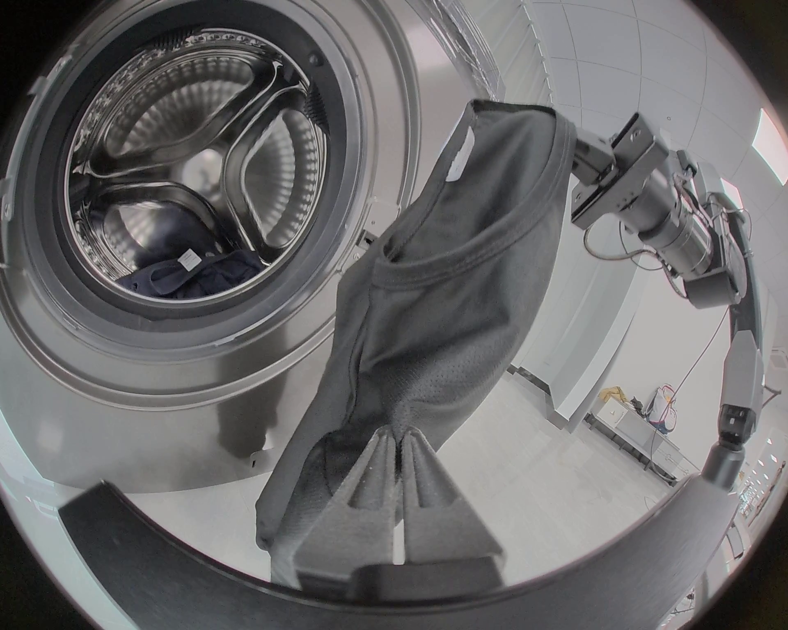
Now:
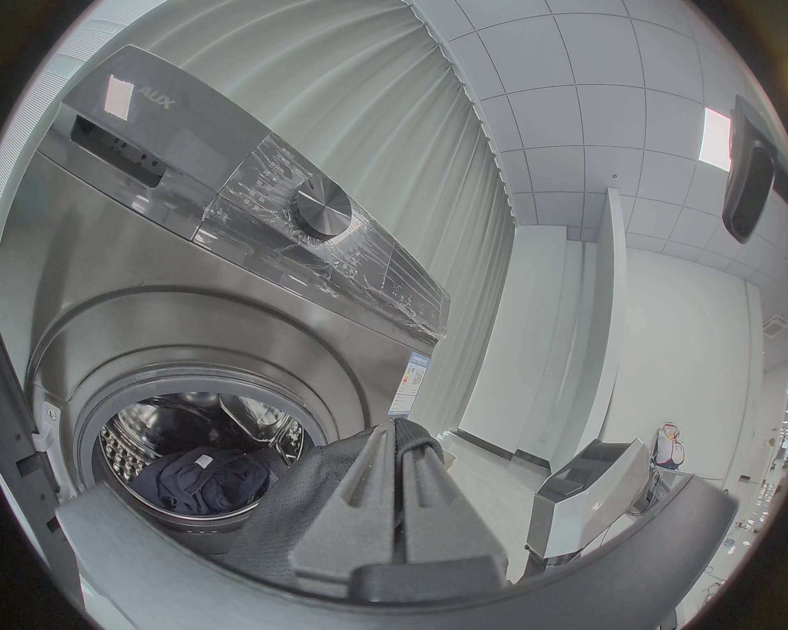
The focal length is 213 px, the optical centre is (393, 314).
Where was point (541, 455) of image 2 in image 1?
[543, 377]
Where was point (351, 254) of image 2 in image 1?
out of view
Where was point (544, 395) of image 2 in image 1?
[556, 318]
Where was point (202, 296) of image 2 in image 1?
out of view
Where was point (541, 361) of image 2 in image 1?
[560, 282]
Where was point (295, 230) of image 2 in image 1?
out of view
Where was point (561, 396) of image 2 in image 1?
[573, 324]
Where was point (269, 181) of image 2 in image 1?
out of view
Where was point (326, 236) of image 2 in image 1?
out of view
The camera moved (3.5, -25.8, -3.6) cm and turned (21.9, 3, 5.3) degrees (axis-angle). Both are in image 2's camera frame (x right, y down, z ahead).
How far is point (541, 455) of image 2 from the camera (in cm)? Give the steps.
Same point in image 1: (543, 377)
Lens distortion: too large to triangulate
Depth ~ 177.9 cm
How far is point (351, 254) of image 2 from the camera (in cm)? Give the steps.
Same point in image 1: out of view, so can't triangulate
Depth ~ 21.4 cm
